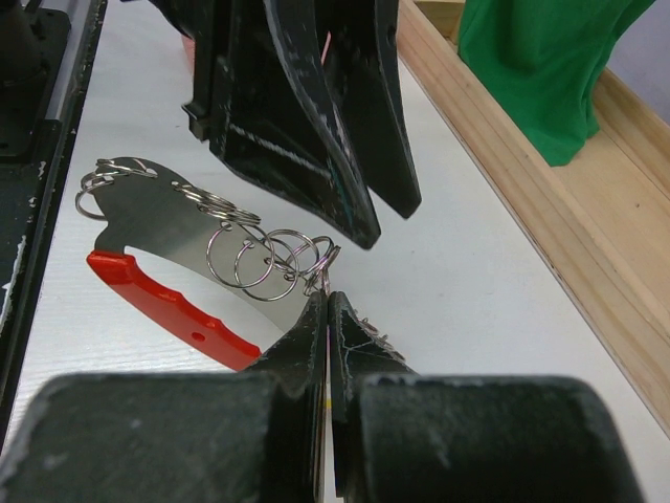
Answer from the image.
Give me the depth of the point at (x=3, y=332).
Looks like 23.8 cm.
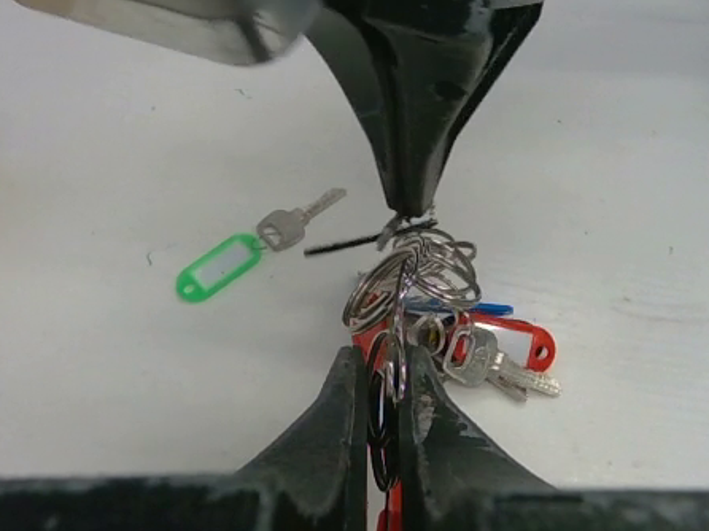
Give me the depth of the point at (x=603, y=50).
Looks like 39.6 cm.
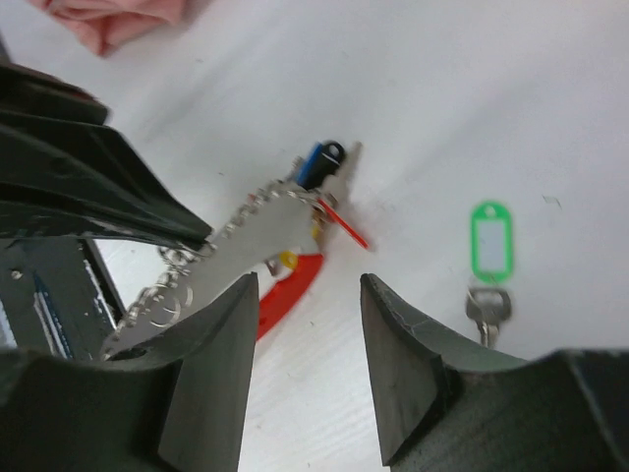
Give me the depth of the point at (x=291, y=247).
Looks like 23.9 cm.
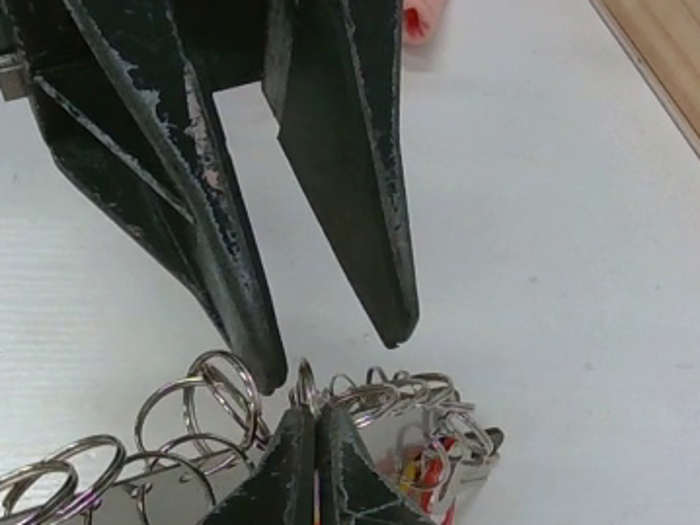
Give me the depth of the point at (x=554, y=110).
Looks like 38.4 cm.
